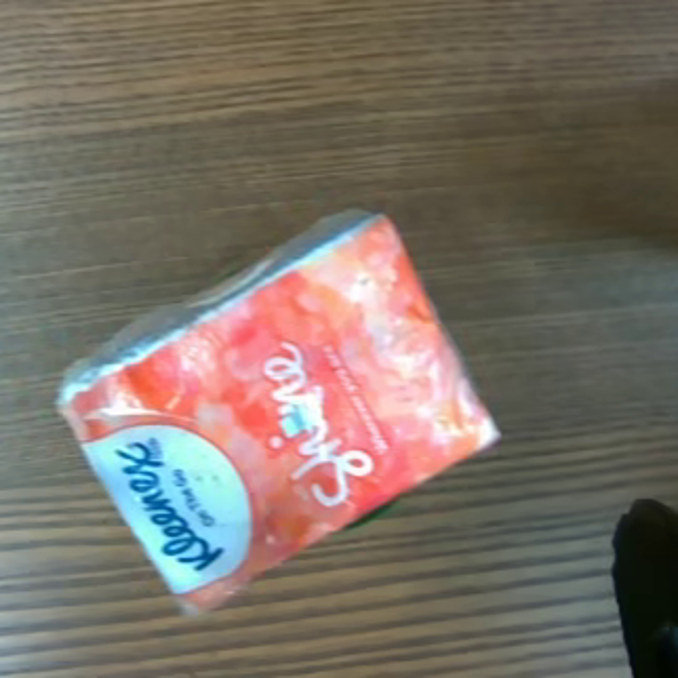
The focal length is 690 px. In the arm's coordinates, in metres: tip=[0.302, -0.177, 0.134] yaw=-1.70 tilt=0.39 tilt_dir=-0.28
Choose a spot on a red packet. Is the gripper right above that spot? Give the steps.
Red packet: pixel (272, 405)
Going straight down, the gripper lands at: (249, 469)
Offset right in the picture ≈ 0.004 m
Offset up in the picture ≈ 0.012 m
Picture right, in the arm's axes = (cos(yaw), sin(yaw)) = (cos(-1.70), sin(-1.70)) = (-0.129, -0.992)
Picture up, in the arm's axes = (-sin(yaw), cos(yaw)) = (0.992, -0.129)
Move = offset right × picture right + offset up × picture up = 0.004 × (-0.129, -0.992) + 0.012 × (0.992, -0.129) = (0.011, -0.006) m
New position = tip + move = (0.302, -0.177) + (0.011, -0.006) = (0.313, -0.183) m
Distance to move = √(0.011² + (-0.006)²) = 0.013 m
Lined up (within 0.02 m)? 0.013 < 0.02, so yes
